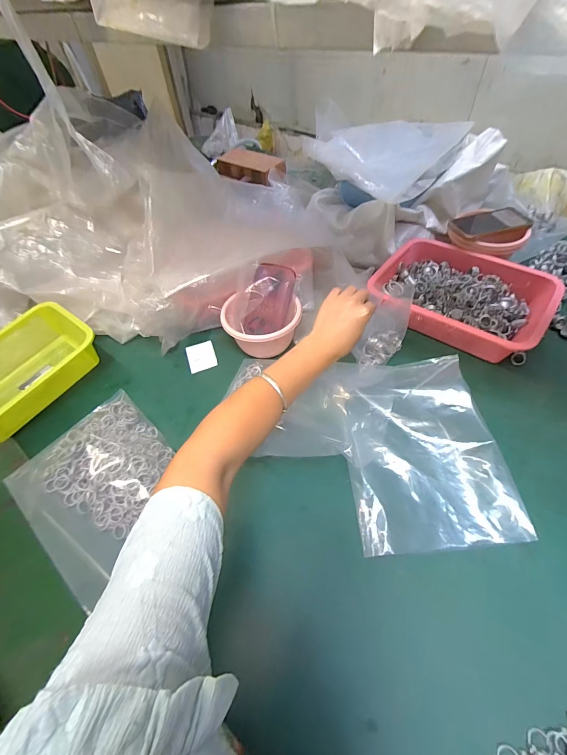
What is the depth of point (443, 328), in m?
0.604
